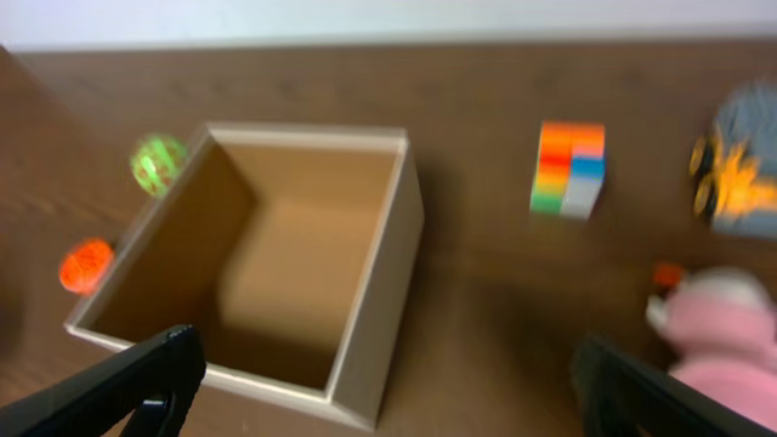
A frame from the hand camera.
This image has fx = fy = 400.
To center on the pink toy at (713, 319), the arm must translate right.
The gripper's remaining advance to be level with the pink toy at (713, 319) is 0.117 metres.
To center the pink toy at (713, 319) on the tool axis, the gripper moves 0.196 metres right and 0.082 metres down.
